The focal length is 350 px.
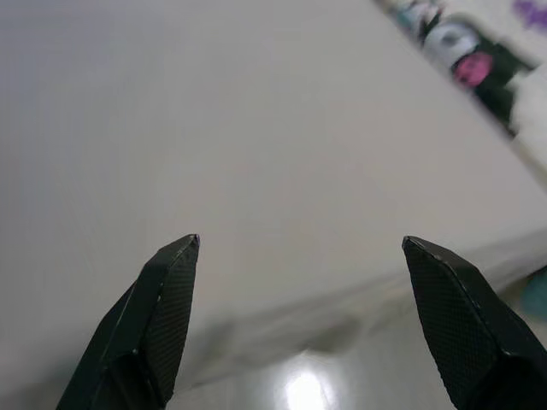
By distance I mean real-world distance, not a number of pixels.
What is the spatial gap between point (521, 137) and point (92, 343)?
0.570 metres

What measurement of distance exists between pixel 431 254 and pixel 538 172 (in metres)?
0.483

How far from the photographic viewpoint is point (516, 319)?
0.229ft

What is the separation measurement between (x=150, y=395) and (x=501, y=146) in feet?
1.766

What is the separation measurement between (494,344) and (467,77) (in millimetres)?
562

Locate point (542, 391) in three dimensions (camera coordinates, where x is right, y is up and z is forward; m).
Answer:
(0.047, -0.034, 0.061)

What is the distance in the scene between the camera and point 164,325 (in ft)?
0.252

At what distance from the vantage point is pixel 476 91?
51.2 cm

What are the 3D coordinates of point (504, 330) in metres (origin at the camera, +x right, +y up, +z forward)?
(0.045, -0.025, 0.067)

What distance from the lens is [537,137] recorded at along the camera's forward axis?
0.470 meters

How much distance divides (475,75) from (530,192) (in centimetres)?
19.5

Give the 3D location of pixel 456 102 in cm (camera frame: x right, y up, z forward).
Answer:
(27.0, 14.6, 50.4)

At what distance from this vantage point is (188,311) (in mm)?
97

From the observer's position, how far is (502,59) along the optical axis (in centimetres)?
51.8

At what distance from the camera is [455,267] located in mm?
84

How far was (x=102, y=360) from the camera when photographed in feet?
0.206

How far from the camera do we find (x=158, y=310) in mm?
74

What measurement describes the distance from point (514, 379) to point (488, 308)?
0.013 metres
